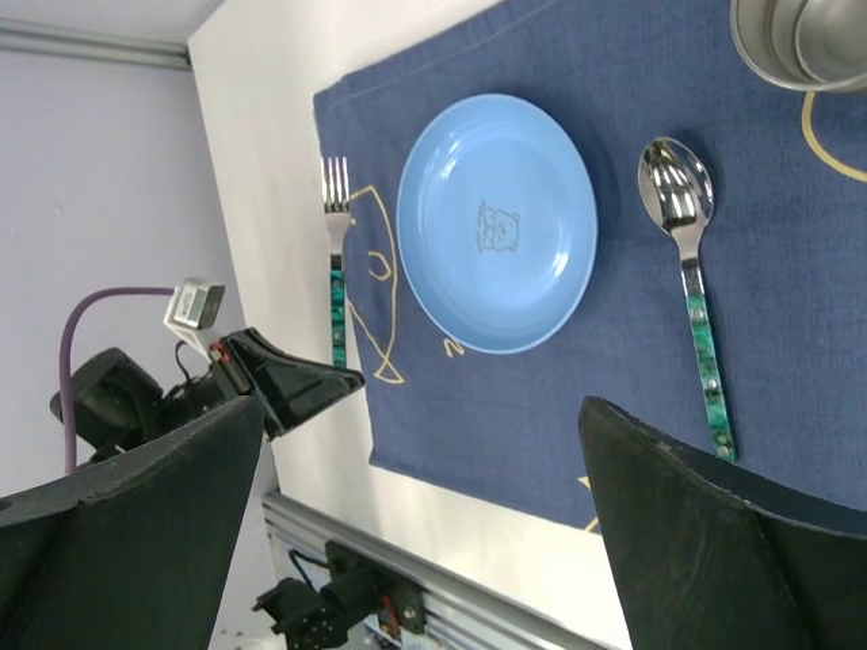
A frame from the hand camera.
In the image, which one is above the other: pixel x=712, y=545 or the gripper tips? The gripper tips appear above pixel x=712, y=545 in the image.
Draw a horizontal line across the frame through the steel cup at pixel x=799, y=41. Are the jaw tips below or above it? In the frame, the jaw tips are below the steel cup at pixel x=799, y=41.
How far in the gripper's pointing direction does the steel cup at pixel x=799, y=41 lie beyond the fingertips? About 20.8 centimetres, forward only.
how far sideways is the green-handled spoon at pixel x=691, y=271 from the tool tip Approximately 16.7 centimetres to the right.
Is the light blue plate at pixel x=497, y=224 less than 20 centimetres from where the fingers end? no
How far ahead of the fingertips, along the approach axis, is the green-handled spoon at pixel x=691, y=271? Approximately 16.1 centimetres.
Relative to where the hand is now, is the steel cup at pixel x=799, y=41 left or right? Going by the photo, right.
